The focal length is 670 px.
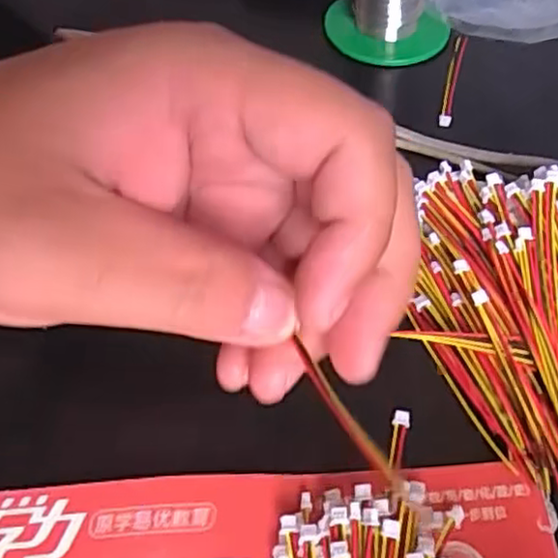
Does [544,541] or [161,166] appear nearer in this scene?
[161,166]

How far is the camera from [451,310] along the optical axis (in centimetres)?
24.6

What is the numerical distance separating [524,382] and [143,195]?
14.7cm

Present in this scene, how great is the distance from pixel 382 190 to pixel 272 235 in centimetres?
4.7

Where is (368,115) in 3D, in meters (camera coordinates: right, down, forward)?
(0.019, -0.034, 0.134)

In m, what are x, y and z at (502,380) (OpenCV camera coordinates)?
(0.076, 0.033, 0.227)

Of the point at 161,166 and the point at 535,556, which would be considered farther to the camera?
the point at 535,556

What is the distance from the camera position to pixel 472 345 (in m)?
0.231

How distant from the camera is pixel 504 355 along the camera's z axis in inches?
9.00

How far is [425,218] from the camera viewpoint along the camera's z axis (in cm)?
25.9

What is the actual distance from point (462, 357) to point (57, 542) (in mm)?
134

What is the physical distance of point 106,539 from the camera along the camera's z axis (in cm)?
21.6

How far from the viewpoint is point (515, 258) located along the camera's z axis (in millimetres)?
234

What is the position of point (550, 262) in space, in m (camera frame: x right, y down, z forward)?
(0.098, -0.006, 0.231)

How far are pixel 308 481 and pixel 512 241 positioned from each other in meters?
0.106

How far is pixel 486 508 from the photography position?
0.702 feet

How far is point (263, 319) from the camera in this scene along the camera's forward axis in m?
0.156

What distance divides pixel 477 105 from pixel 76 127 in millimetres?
296

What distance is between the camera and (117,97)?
5.38 inches

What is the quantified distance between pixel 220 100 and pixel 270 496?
131 mm
